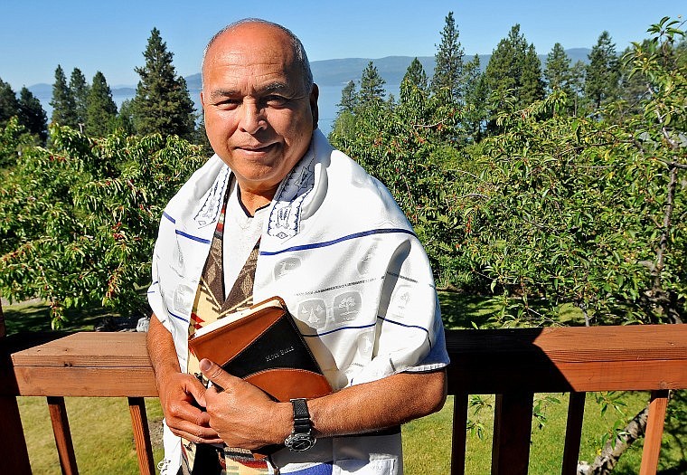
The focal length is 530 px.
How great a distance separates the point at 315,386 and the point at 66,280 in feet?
22.9

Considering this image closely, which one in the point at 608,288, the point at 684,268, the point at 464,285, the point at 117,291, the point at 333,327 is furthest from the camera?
the point at 464,285

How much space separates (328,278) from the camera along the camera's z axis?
1.10 m

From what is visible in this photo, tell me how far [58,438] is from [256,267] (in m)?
0.87

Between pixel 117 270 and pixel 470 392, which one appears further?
pixel 117 270

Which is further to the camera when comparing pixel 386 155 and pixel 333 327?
pixel 386 155

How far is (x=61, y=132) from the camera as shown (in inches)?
268

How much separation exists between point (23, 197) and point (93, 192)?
2092 mm

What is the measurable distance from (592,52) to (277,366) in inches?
2618

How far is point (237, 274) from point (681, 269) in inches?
145

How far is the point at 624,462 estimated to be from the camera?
5.63 metres

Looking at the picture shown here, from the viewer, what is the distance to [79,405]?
8.62 m

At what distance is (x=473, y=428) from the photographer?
9.27 ft

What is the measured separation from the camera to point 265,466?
1187 millimetres

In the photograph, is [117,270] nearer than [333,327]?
No

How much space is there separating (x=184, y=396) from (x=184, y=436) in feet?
0.30

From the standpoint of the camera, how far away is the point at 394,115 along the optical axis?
7.70 m

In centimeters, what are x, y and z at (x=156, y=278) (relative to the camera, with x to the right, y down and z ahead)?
(-52, 11, 146)

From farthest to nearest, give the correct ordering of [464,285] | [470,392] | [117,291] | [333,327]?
[464,285]
[117,291]
[470,392]
[333,327]

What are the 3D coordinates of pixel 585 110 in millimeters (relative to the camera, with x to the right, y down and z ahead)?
(1941, -1016, 4215)

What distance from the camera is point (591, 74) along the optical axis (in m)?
58.4

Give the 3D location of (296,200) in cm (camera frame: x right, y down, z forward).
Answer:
(-10, -8, 118)

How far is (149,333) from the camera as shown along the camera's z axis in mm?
1411
